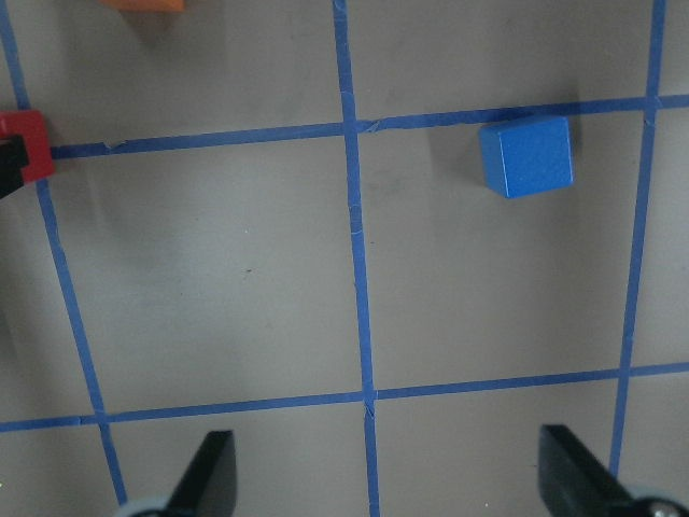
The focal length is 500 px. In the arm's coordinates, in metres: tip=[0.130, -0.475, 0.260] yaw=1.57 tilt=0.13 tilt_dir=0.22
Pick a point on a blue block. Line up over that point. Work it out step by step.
Blue block: pixel (528, 153)
Going straight down, the gripper lands at: (352, 254)
Error right in the image ≈ 0.123 m
Error up in the image ≈ 0.081 m
Image right, in the arm's axes = (cos(yaw), sin(yaw)) = (cos(1.57), sin(1.57)) = (0.001, 1.000)
Image up, in the arm's axes = (-sin(yaw), cos(yaw)) = (-1.000, 0.001)
Move = error right × image right + error up × image up = 0.123 × (0.001, 1.000) + 0.081 × (-1.000, 0.001) = (-0.081, 0.123) m
Goal = tip + move = (0.130, -0.475) + (-0.081, 0.123) = (0.049, -0.352) m
Length of the move = √((-0.081)² + 0.123²) = 0.147 m
Lined up before the move (within 0.02 m)? 0.147 ≥ 0.02, so no
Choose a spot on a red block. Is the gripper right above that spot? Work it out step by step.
Red block: pixel (27, 124)
Going straight down, the gripper lands at: (352, 254)
Error right in the image ≈ -0.232 m
Error up in the image ≈ 0.111 m
Image right, in the arm's axes = (cos(yaw), sin(yaw)) = (cos(1.57), sin(1.57)) = (0.001, 1.000)
Image up, in the arm's axes = (-sin(yaw), cos(yaw)) = (-1.000, 0.001)
Move = error right × image right + error up × image up = -0.232 × (0.001, 1.000) + 0.111 × (-1.000, 0.001) = (-0.111, -0.232) m
Goal = tip + move = (0.130, -0.475) + (-0.111, -0.232) = (0.019, -0.707) m
Length of the move = √((-0.111)² + (-0.232)²) = 0.257 m
Lined up (within 0.02 m)? 0.257 ≥ 0.02, so no
